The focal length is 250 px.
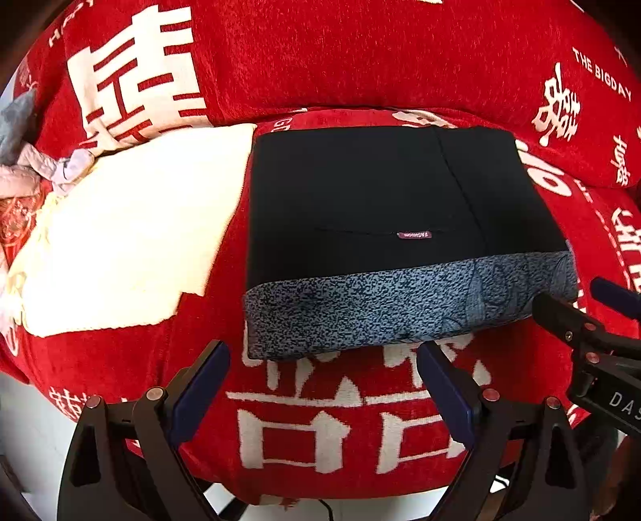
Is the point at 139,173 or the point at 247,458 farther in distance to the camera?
the point at 139,173

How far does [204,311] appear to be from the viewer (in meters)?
0.197

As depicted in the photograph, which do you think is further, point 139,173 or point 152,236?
point 139,173

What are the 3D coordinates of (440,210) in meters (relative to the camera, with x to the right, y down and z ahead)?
(0.080, -0.042, 0.151)

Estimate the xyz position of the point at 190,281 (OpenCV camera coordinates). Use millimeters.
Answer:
(-125, 8, 212)

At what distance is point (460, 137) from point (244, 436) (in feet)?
1.048

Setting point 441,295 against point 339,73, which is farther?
point 339,73

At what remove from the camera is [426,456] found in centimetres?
14.1

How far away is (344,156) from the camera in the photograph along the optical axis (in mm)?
179

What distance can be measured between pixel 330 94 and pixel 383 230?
1.050 ft

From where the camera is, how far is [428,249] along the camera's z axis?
0.136 m

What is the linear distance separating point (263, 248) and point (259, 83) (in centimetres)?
33.6

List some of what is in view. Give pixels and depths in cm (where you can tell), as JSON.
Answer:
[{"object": "black pants", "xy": [381, 204], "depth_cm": 15.5}, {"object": "cream cloth", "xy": [119, 240], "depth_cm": 24.3}, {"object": "pale floor", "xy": [24, 432]}]

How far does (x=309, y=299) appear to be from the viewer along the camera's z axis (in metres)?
0.126

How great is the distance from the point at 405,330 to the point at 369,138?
0.519 ft

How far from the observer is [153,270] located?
0.728 feet

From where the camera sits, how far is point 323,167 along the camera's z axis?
17.5 cm

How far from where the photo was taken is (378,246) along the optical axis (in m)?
0.138
